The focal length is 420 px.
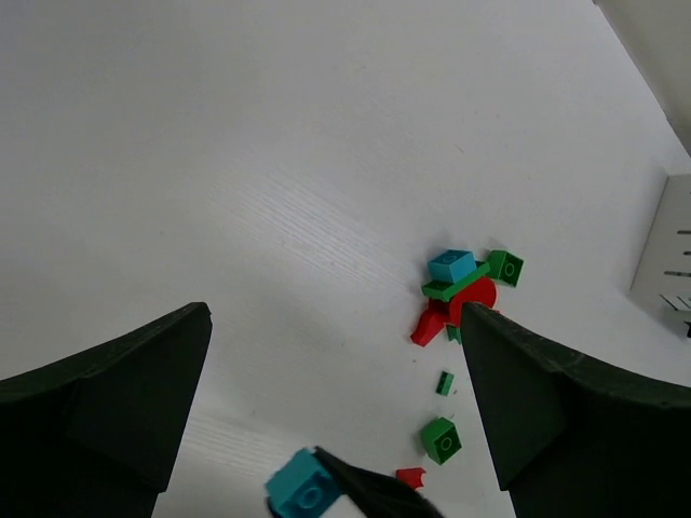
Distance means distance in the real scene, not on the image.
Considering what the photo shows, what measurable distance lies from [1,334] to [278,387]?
0.192 m

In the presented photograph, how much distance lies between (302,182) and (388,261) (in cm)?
10.9

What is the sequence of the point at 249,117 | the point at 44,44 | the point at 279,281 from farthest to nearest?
the point at 279,281
the point at 249,117
the point at 44,44

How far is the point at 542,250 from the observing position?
0.500 metres

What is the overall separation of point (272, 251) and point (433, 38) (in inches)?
9.99

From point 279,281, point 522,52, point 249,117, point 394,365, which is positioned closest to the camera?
point 249,117

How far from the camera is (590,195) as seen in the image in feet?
1.756

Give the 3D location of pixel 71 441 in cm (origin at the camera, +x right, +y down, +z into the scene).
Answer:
(-5.1, 3.3, 7.8)

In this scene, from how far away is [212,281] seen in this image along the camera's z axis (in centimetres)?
31.9

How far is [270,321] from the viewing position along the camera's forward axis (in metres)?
0.345

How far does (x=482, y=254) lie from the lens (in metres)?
0.453

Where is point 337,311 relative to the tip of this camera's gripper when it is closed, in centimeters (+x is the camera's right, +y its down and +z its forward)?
(-0.4, 2.5, 22.5)

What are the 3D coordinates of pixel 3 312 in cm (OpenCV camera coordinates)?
(-21.5, 2.9, 26.0)

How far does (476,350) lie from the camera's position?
0.436 feet

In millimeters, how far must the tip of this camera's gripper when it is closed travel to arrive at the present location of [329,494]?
147

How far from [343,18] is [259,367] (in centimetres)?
29.7

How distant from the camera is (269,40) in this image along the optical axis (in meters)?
0.322

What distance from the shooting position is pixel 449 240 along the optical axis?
42.9 centimetres

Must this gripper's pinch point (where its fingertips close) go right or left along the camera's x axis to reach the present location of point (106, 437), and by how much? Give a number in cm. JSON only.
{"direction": "left", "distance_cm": 4.5}

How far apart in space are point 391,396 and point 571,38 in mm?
459

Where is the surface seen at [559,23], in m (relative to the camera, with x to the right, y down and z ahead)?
(0.242, -0.277, 0.479)

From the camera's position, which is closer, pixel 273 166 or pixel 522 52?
pixel 273 166

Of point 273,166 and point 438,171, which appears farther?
point 438,171

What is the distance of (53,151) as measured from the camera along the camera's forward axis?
0.264 metres

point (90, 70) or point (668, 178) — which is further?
point (668, 178)

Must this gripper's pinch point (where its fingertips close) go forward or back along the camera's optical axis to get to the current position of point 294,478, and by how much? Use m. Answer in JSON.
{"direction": "forward", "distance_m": 0.089}

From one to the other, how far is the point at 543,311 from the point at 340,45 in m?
0.377
